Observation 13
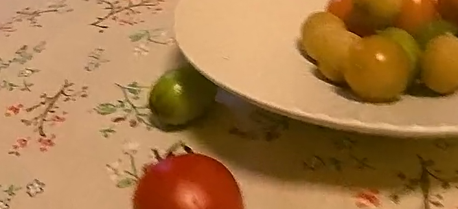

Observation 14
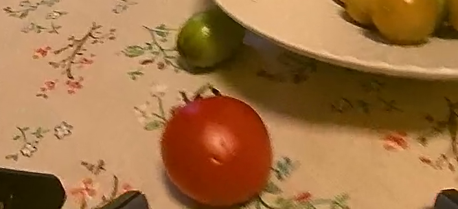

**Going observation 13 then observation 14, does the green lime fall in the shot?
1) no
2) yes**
1)

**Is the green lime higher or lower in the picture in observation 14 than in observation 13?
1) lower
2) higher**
2)

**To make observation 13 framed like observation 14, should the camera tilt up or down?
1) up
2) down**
2)

